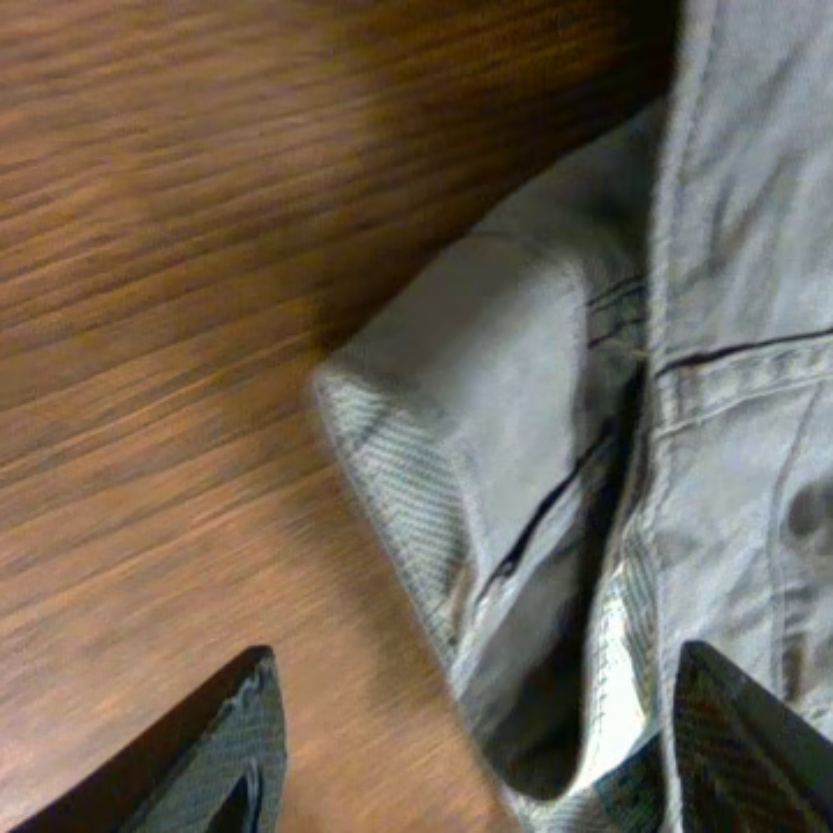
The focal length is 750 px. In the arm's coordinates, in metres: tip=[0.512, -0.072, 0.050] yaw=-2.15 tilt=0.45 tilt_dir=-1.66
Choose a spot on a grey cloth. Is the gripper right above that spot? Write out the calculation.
Grey cloth: at (776, 408)
Where the gripper would land: (371, 533)
Offset right in the image ≈ 0.076 m
Offset up in the image ≈ 0.023 m
Image right, in the arm's axes = (cos(yaw), sin(yaw)) = (cos(-2.15), sin(-2.15)) = (-0.547, -0.837)
Image up, in the arm's axes = (-sin(yaw), cos(yaw)) = (0.837, -0.547)
Move = offset right × image right + offset up × image up = 0.076 × (-0.547, -0.837) + 0.023 × (0.837, -0.547) = (-0.022, -0.076) m
Target = tip + move = (0.512, -0.072) + (-0.022, -0.076) = (0.490, -0.148) m
Length of the move = √((-0.022)² + (-0.076)²) = 0.079 m
Lined up (within 0.02 m)? 0.079 ≥ 0.02, so no
